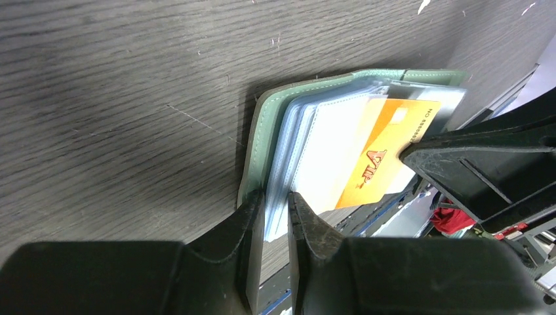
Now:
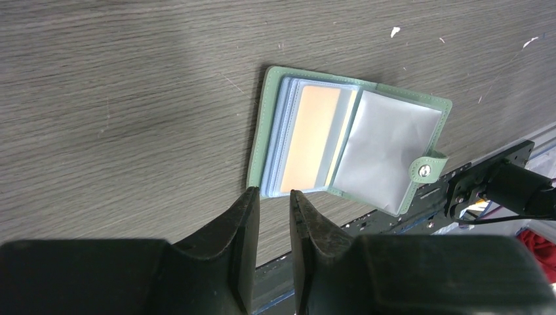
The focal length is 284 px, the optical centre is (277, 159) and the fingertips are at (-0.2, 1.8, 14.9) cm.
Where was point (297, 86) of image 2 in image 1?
[306, 115]
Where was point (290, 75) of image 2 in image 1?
[295, 97]
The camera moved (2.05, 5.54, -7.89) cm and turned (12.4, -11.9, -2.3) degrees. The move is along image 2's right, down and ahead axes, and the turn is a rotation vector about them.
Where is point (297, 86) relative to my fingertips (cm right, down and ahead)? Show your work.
Same point in image 1: (306, 115)
Lens distortion: small
With the camera's turn undone = (306, 115) rotated by (-12.4, 11.9, 2.3) degrees = (368, 179)
Shift in y = 179 - 86 = 93 px
Pixels from centre = 179 - 159 = 20 px
Depth = (focal length * move down - pixels from centre * move ahead) / shift = (284 * 5.54 - 20 * (-7.89)) / 93 = (1573.36 - (-157.8)) / 93 = 1731.16 / 93 = 18.6 cm
Right of the camera = (x - centre x) * depth / focal length = (297 - 277) * 18.6 / 284 = 1.3 cm
Down from the camera = (y - centre y) * depth / focal length = (86 - 159) * 18.6 / 284 = -4.8 cm
From the fingertips = (right, down, depth) - fingertips = (1.3, -4.8, 18.6) - (-0.2, 1.8, 14.9) = (1.5, -6.6, 3.7) cm
Between the fingers? no
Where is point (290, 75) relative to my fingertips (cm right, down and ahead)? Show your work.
Same point in image 1: (295, 97)
Lens distortion: small
With the camera's turn undone = (295, 97) rotated by (-12.4, 11.9, 2.3) degrees = (356, 161)
Shift in y = 161 - 75 = 86 px
Pixels from centre = 161 - 159 = 2 px
Depth = (focal length * move down - pixels from centre * move ahead) / shift = (284 * 5.54 - 2 * (-7.89)) / 86 = (1573.36 - (-15.78)) / 86 = 1589.14 / 86 = 18.5 cm
Right of the camera = (x - centre x) * depth / focal length = (290 - 277) * 18.5 / 284 = 0.8 cm
Down from the camera = (y - centre y) * depth / focal length = (75 - 159) * 18.5 / 284 = -5.5 cm
From the fingertips = (right, down, depth) - fingertips = (0.8, -5.5, 18.5) - (-0.2, 1.8, 14.9) = (1.0, -7.3, 3.6) cm
Between the fingers? no
